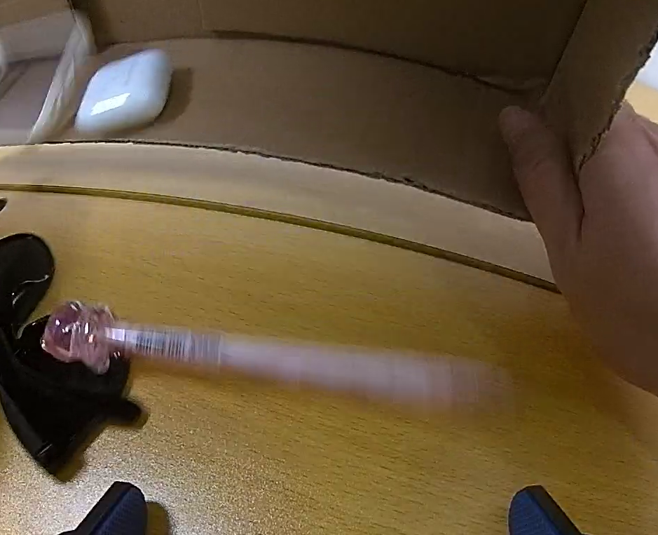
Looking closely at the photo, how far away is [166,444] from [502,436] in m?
0.108

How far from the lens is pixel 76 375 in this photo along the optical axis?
0.126 metres

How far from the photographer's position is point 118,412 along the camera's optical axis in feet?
0.410

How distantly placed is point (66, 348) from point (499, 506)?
149 millimetres

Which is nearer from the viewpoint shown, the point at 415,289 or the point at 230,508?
the point at 230,508

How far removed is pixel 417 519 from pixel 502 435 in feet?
0.132

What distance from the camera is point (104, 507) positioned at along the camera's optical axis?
81mm

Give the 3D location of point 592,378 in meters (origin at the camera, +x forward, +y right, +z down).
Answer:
(0.137, 0.101, 0.037)

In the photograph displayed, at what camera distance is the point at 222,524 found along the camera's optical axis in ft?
0.334

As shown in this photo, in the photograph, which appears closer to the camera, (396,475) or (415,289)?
(396,475)

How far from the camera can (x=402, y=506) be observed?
0.106m

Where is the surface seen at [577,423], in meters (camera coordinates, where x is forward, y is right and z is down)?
(0.124, 0.087, 0.050)

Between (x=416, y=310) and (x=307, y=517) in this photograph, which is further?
(x=416, y=310)

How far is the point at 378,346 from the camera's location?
14.2 cm

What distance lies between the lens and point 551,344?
0.485ft

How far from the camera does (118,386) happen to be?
13.0 centimetres

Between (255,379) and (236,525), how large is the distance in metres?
0.050

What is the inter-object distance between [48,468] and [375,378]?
0.376ft

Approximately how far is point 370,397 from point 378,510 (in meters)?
0.038

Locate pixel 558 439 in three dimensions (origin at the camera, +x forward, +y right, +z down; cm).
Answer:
(12.0, 7.7, 5.3)

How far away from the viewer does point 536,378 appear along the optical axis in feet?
0.452
